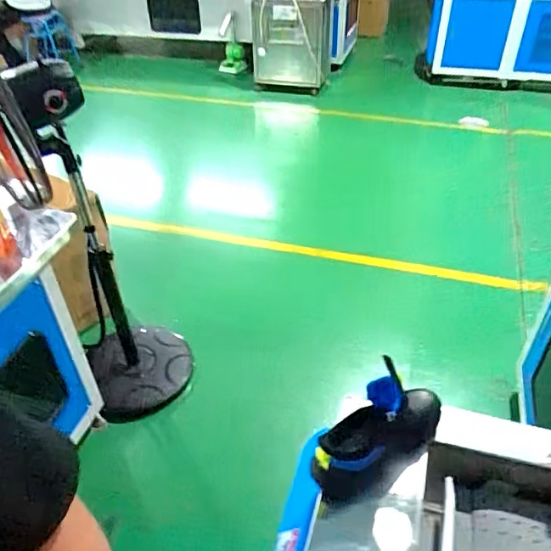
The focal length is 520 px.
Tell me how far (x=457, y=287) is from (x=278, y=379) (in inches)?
34.36

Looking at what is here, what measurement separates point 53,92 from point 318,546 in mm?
1169

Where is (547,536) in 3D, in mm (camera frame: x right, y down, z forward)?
(434, 418, 821)

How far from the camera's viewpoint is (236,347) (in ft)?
7.410

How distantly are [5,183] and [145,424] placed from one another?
916mm

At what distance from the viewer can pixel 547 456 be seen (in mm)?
855

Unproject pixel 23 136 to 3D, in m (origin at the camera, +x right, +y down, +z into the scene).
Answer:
(-0.616, -0.338, 1.265)

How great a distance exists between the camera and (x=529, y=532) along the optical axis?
827 millimetres

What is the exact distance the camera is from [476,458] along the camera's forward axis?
886 millimetres

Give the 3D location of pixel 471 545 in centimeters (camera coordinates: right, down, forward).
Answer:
(31.4, 43.4, 82.1)

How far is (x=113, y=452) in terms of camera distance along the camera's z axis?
1.703 meters

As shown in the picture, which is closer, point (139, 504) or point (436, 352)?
point (139, 504)

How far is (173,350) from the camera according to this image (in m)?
2.013

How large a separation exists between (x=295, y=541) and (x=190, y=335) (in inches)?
59.54

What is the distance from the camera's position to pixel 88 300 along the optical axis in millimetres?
2001

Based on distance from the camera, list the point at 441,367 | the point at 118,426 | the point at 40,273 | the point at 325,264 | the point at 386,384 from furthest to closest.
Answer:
the point at 325,264 > the point at 441,367 > the point at 118,426 > the point at 40,273 > the point at 386,384

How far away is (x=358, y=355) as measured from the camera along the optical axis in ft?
7.200

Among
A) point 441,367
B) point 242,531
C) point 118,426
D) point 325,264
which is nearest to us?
point 242,531

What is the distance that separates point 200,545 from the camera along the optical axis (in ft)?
4.837

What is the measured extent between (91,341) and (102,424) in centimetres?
35.5

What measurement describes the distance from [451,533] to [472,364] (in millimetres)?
1334

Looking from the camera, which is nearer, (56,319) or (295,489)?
(295,489)
